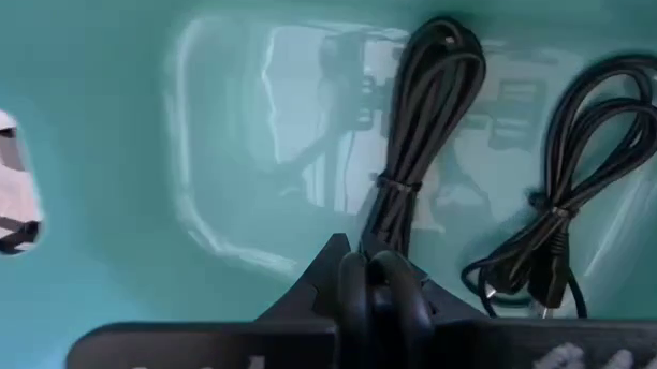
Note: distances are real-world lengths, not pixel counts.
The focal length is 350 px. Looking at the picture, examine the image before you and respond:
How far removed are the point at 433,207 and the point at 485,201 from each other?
0.081 ft

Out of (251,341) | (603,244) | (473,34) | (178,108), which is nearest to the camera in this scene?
(251,341)

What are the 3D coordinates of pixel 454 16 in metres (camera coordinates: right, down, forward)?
(0.052, -0.070, 0.144)

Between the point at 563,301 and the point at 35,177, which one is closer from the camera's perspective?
the point at 35,177

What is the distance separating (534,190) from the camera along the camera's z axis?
161 millimetres

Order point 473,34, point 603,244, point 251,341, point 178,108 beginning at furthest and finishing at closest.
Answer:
point 178,108, point 603,244, point 473,34, point 251,341

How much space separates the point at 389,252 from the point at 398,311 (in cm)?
2.3

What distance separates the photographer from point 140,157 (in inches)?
7.53

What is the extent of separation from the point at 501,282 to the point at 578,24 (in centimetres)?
11.6

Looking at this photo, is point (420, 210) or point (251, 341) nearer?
point (251, 341)

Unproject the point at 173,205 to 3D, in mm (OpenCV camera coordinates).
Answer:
(-98, 13, 217)

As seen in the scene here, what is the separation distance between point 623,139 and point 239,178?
18.6 centimetres

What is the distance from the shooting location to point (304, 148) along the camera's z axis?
0.188 meters

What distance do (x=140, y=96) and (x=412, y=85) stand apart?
0.139 m

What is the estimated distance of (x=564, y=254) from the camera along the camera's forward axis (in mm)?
159

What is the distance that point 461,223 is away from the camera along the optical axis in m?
0.176

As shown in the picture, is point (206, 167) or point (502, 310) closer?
point (502, 310)

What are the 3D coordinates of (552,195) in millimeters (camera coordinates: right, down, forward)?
(98, 5, 152)

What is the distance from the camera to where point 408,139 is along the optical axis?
0.155m

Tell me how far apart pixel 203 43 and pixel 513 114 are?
0.508 ft

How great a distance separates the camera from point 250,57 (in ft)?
0.577

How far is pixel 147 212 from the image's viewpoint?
0.203 meters

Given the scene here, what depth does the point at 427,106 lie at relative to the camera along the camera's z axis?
14.7cm
